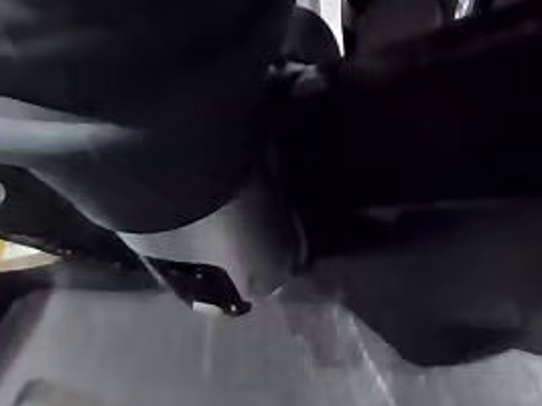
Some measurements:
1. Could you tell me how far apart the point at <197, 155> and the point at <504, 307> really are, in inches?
approx. 2.4 in
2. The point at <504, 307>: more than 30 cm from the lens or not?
no
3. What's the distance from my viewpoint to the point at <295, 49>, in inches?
approx. 4.7 in
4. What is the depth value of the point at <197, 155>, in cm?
approx. 7.6 cm
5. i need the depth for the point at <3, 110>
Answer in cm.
approx. 6.5 cm
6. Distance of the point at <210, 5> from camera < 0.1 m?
yes
